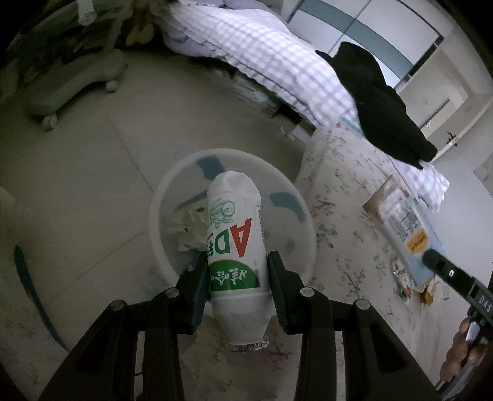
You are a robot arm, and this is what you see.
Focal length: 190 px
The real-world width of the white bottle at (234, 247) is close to 3.3 centimetres.
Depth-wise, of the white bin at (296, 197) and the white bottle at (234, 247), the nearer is the white bottle.
